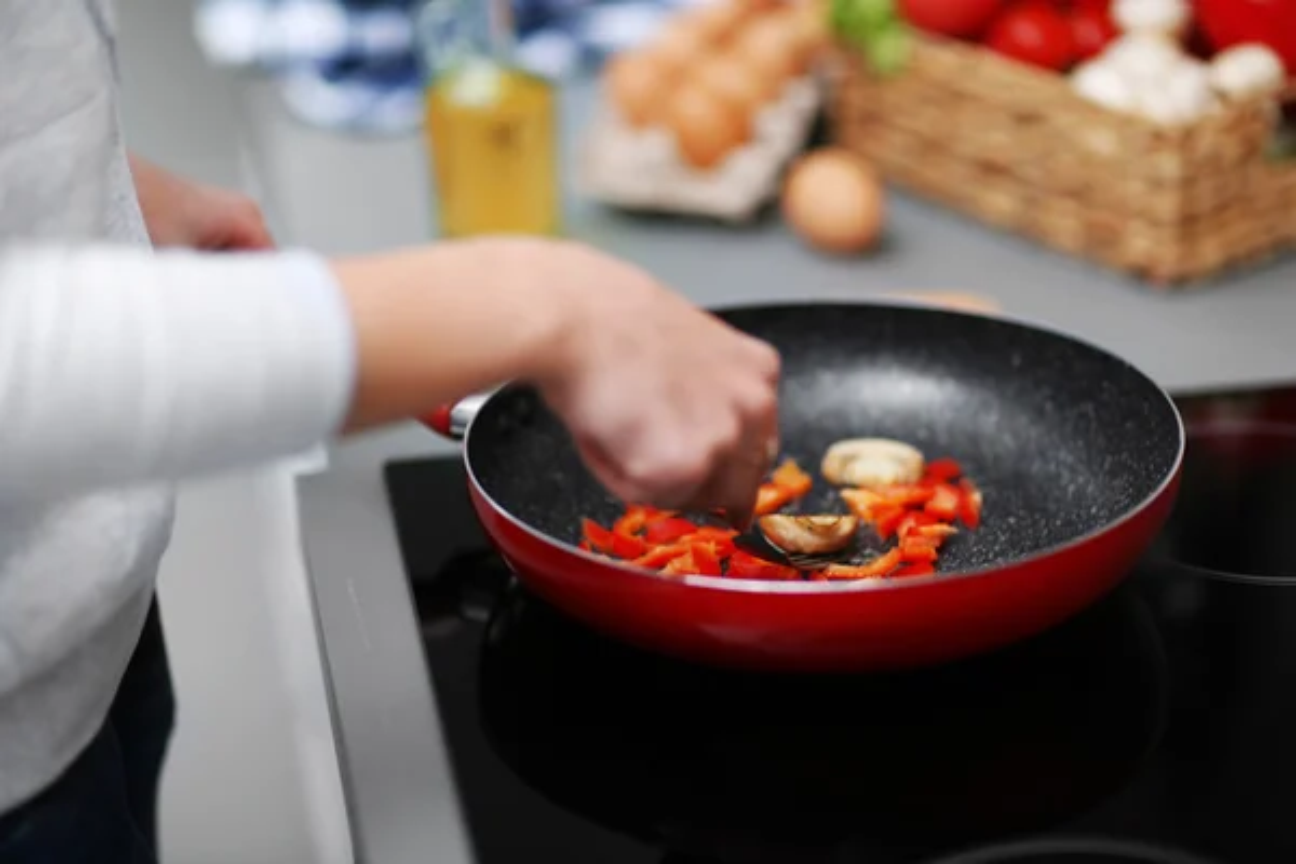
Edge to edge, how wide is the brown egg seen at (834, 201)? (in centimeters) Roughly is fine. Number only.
5
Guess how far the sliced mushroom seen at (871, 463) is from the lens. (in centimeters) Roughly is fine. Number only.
108
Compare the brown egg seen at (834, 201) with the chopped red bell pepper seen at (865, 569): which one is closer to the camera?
chopped red bell pepper
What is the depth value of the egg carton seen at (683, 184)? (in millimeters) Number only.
1424
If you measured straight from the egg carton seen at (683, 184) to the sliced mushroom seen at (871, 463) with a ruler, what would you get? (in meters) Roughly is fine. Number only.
0.38
